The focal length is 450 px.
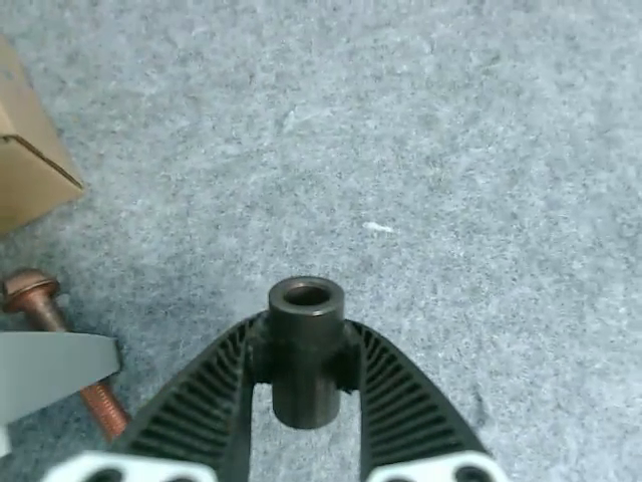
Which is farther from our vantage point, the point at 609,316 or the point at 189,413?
the point at 609,316

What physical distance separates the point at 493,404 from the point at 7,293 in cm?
19.6

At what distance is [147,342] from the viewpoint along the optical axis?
0.603 ft

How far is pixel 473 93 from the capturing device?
222 millimetres

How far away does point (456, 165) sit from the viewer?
0.696 ft

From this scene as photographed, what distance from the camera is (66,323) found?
18.1 centimetres

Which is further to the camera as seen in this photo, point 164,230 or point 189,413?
point 164,230

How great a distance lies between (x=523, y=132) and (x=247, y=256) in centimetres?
14.3

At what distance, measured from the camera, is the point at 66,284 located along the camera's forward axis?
0.616 feet

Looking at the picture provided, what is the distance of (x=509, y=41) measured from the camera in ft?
0.758

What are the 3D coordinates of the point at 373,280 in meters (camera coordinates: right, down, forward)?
(0.018, 0.017, 0.195)

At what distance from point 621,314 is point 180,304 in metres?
0.190

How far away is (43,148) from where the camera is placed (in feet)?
0.562

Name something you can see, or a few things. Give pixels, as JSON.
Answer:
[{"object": "dark sleeve", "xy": [304, 300]}]

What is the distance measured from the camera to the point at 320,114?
21.4cm

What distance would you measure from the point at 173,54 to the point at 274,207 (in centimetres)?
9.1

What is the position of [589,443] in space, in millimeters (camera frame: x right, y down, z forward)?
(104, 82, 183)

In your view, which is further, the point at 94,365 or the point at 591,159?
the point at 591,159
